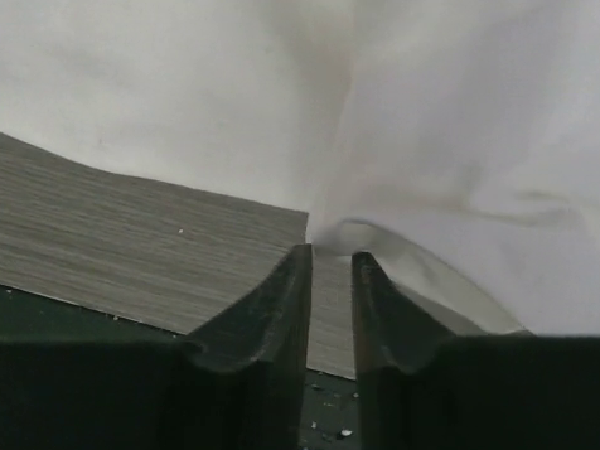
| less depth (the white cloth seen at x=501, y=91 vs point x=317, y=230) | The white cloth seen at x=501, y=91. |
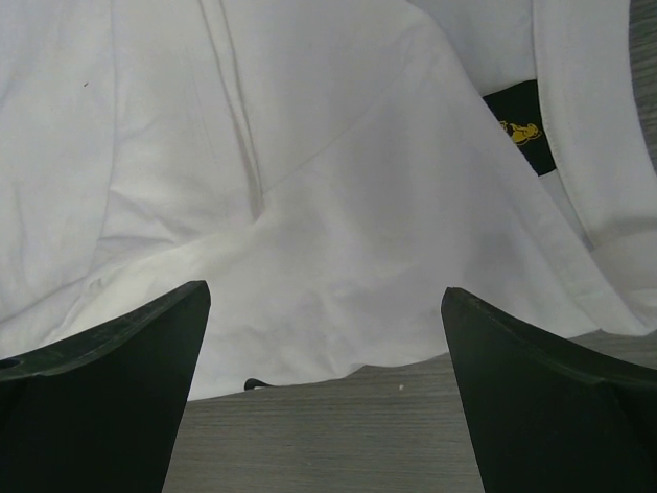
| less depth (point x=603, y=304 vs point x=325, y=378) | Point x=603, y=304. |
